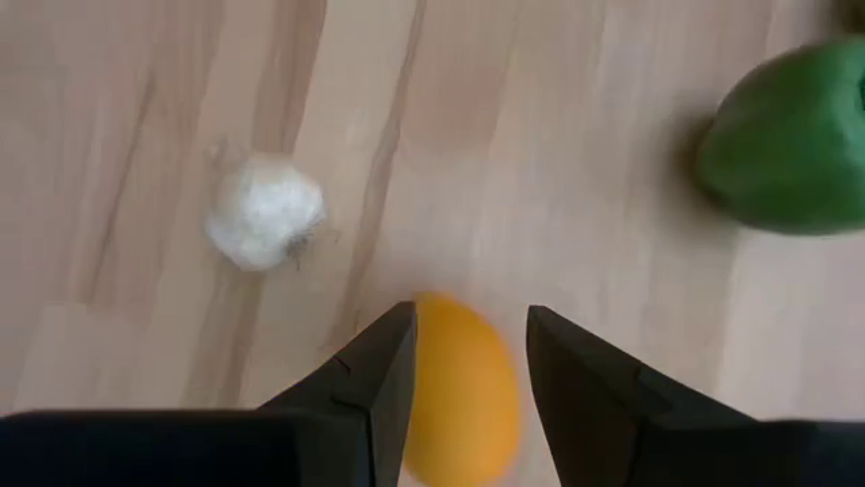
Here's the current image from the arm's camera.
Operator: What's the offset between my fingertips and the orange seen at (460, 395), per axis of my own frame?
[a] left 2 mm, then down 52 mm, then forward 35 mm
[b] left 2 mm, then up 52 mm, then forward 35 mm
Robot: a
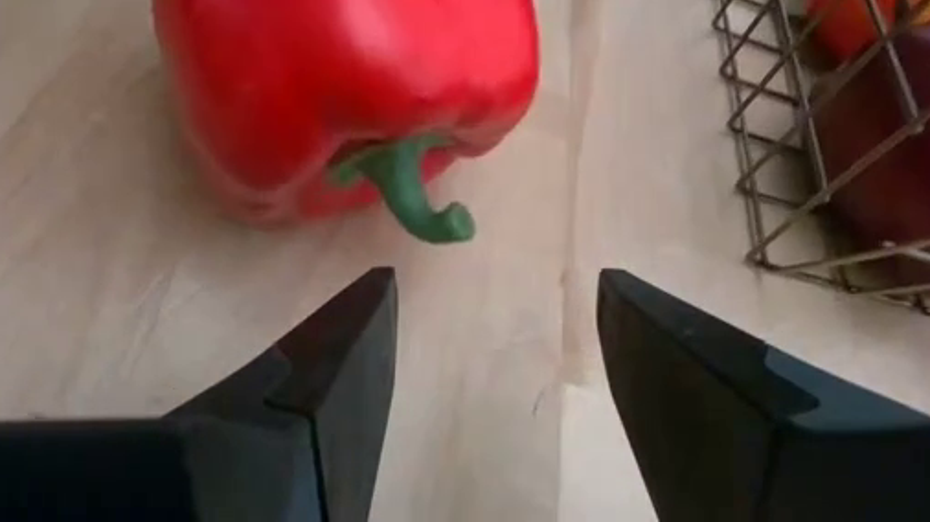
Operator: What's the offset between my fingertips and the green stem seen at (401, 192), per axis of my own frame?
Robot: Left 18 mm, then up 16 mm, then forward 10 mm.
